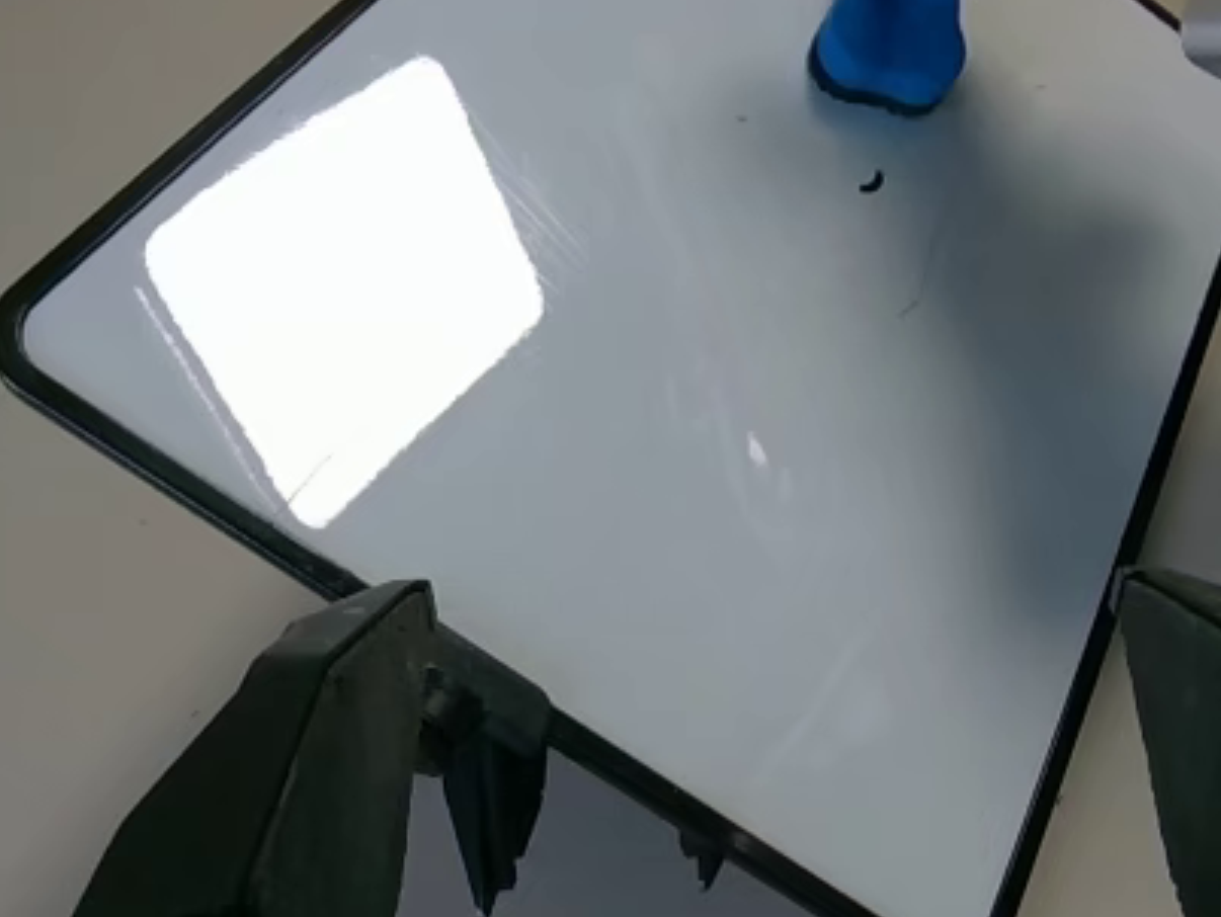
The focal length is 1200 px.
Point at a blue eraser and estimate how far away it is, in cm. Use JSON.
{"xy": [885, 50], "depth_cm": 28.3}
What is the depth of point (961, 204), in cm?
28.9
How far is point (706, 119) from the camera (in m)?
0.265
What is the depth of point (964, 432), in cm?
26.2
